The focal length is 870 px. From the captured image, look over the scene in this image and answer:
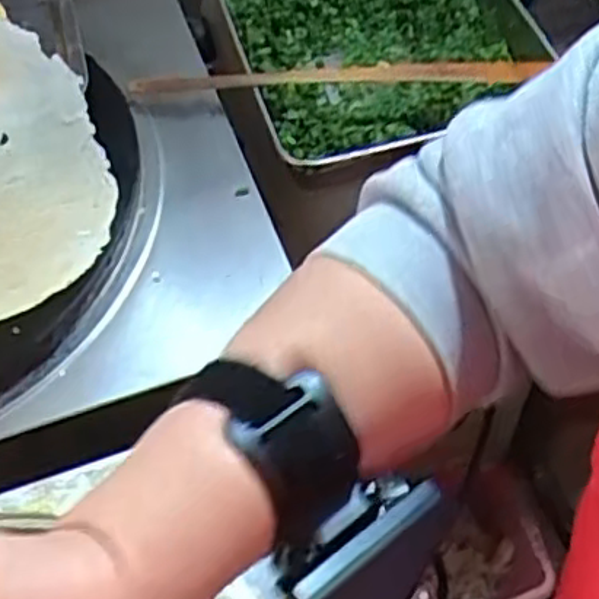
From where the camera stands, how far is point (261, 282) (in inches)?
23.66

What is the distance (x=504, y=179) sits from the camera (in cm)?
29.1

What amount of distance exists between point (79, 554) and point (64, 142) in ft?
1.367

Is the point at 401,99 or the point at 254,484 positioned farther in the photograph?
the point at 401,99

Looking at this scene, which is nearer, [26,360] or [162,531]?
[162,531]

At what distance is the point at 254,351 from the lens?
0.296m

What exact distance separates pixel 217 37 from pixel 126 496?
23.45 inches

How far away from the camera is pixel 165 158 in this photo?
64.0cm

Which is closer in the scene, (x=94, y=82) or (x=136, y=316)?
(x=136, y=316)

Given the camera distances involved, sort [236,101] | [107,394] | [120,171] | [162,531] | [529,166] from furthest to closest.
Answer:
[236,101] > [120,171] > [107,394] > [529,166] > [162,531]

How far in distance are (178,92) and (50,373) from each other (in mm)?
248

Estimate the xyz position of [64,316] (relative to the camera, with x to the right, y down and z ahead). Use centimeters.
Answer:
(-15.0, 1.1, 55.6)

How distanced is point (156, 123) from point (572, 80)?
0.438 meters

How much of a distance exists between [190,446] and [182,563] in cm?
3.5

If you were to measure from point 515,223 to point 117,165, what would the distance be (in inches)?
15.11

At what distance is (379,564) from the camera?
0.949 ft

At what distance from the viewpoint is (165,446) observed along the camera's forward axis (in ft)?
0.904

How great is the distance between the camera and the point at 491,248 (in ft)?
0.962

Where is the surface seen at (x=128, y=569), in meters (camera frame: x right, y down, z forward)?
(-0.047, 0.074, 0.246)

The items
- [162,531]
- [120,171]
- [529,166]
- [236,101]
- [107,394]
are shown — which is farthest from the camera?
[236,101]

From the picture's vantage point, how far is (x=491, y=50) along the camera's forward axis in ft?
2.419

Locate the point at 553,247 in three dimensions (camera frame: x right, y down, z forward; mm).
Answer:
(82, -17, 283)

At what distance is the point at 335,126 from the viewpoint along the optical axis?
684mm
